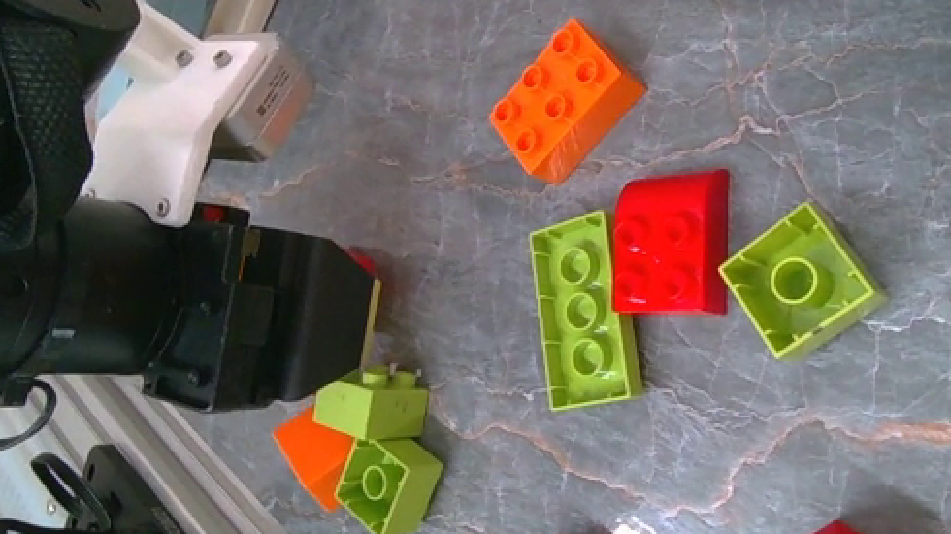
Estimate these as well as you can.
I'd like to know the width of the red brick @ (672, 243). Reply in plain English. The red brick @ (672, 243) measures 3.5 cm across.
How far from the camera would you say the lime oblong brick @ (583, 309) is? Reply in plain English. The lime oblong brick @ (583, 309) sits 26.4 cm from the camera.
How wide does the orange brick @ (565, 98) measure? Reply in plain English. The width of the orange brick @ (565, 98) is 4.8 cm.
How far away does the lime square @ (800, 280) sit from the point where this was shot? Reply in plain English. The lime square @ (800, 280) has a depth from the camera of 21.2 cm.
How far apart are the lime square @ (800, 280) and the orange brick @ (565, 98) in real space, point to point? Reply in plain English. The lime square @ (800, 280) and the orange brick @ (565, 98) sit about 10.2 cm from each other.
